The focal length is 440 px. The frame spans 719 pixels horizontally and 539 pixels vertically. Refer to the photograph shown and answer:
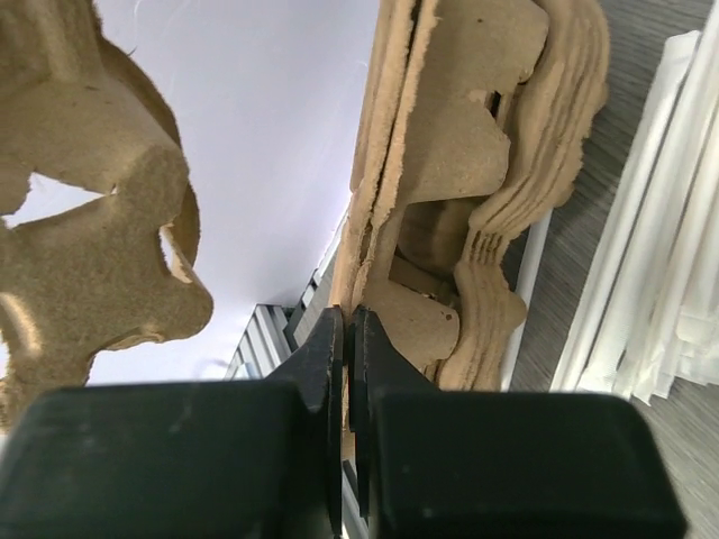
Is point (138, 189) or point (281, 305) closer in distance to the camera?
point (138, 189)

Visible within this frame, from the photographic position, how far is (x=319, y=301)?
39.7cm

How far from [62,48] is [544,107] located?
147mm

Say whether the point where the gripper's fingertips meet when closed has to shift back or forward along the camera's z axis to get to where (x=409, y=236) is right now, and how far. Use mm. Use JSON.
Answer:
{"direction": "forward", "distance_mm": 32}

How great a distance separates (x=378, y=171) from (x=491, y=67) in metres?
0.057

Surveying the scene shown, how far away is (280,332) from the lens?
0.483m

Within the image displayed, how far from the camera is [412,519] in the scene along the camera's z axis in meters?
0.029

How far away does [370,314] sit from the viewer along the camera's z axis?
13.6cm

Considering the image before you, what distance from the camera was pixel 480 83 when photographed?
0.477ft

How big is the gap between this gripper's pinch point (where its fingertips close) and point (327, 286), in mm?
242

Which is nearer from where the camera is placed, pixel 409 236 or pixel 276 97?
pixel 409 236

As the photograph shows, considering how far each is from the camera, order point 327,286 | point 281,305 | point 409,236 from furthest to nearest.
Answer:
point 281,305
point 327,286
point 409,236

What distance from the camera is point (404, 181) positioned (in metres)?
0.142

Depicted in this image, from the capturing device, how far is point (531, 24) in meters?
0.144

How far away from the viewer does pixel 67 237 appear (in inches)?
3.70

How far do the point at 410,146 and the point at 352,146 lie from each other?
29.1 cm

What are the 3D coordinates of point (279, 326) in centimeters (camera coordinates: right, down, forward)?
(-9.1, 6.4, 49.0)

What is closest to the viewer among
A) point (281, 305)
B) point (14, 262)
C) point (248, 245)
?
point (14, 262)

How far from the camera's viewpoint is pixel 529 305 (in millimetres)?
226

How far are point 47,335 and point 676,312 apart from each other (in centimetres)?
20.6

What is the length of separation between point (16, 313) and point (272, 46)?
0.971ft

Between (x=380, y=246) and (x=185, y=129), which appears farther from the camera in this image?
(x=185, y=129)

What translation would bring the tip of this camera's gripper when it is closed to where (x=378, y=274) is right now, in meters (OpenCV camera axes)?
(0.009, -0.016, 0.004)

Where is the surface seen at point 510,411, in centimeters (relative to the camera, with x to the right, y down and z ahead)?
(1.1, 1.1, 3.3)

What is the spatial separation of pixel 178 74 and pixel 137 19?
0.041m

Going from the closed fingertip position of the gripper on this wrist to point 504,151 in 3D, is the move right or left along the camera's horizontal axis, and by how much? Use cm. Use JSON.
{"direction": "right", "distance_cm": 5.4}

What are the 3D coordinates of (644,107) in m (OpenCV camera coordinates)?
(0.123, -0.070, 0.189)
